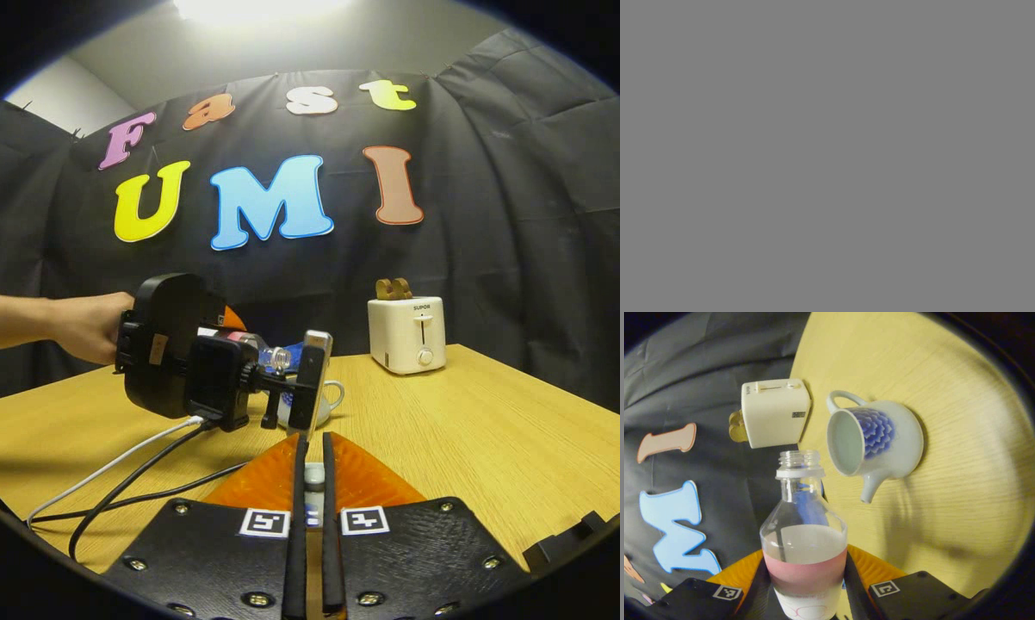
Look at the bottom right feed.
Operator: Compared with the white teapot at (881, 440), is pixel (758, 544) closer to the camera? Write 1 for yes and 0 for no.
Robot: 0
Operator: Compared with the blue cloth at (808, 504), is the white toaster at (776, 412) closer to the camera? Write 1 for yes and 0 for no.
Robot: 0
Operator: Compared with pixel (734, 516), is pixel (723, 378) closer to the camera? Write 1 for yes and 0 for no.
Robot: 0
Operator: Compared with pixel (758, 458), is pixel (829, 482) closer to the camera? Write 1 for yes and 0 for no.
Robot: 1
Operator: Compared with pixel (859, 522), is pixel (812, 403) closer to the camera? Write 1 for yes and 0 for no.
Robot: 0
